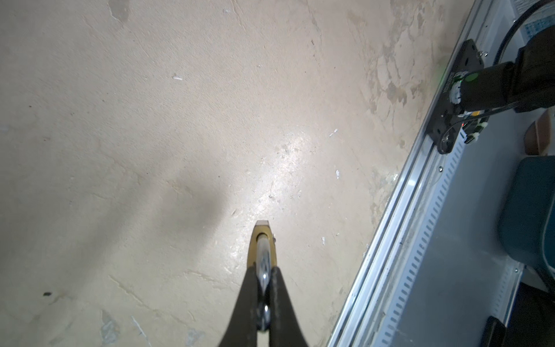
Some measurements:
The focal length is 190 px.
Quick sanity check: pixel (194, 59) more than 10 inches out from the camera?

Nope

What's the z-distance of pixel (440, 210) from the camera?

13.6 inches

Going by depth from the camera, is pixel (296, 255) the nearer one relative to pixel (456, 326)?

Yep

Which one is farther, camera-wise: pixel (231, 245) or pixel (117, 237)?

Pixel (231, 245)

